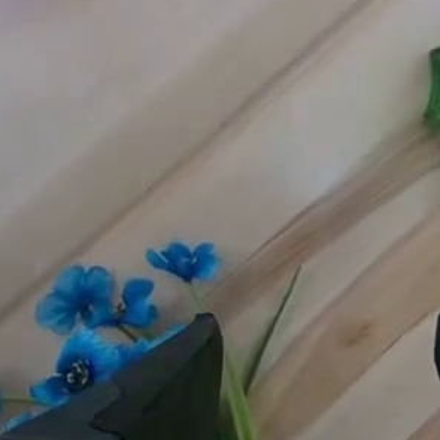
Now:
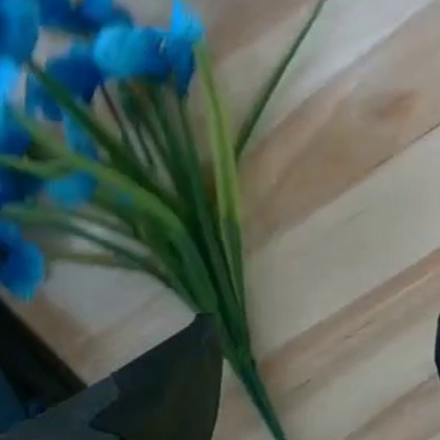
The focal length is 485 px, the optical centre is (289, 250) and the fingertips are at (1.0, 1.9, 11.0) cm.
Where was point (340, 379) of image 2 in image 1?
out of view
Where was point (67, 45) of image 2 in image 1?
[120, 340]
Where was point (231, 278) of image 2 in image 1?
out of view
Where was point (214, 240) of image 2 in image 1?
out of view
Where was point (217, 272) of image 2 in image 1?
out of view
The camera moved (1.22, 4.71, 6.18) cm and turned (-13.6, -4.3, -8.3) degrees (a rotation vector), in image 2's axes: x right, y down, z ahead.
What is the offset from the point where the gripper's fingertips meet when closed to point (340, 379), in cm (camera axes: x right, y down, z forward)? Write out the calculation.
In image 1: out of view, so can't triangulate
Depth ≈ 23.6 cm
Right of the camera = (x − centre x) × depth / focal length = (340 − 289) × 23.6 / 485 = 2.5 cm
Down from the camera = (y − centre y) × depth / focal length = (379 − 250) × 23.6 / 485 = 6.3 cm
From the fingertips = (right, down, depth) − fingertips = (2.5, 6.3, 23.6) − (1.0, 1.9, 11.0) = (1.5, 4.4, 12.6) cm
Between the fingers? no
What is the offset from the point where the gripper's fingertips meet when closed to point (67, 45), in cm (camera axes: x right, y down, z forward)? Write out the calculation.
In image 1: (120, 340)
Lens distortion: small
With the camera's turn undone = (120, 340) rotated by (13.6, 4.3, 8.3) degrees = (159, 202)
Parallax in y = 202 − 45 = 157 px
Pixels from centre = 202 − 250 = -48 px
Depth = (focal length × move down − pixels from centre × move ahead) / parallax = (485 × 4.71 − (-48) × 6.18) / 157 = (2284.35 − (-296.64)) / 157 = 2580.99 / 157 = 16.4 cm
Right of the camera = (x − centre x) × depth / focal length = (67 − 289) × 16.4 / 485 = -7.5 cm
Down from the camera = (y − centre y) × depth / focal length = (45 − 250) × 16.4 / 485 = -6.9 cm
From the fingertips = (right, down, depth) − fingertips = (-7.5, -6.9, 16.4) − (1.0, 1.9, 11.0) = (-8.5, -8.8, 5.4) cm
Between the fingers? no
